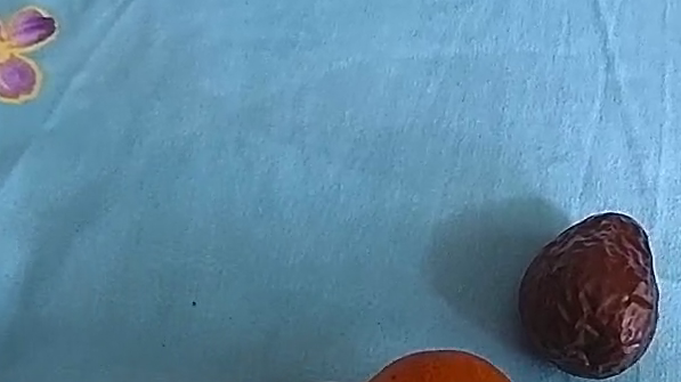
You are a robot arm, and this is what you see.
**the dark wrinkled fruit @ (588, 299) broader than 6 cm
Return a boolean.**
false

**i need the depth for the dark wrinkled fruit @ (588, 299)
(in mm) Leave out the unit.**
155

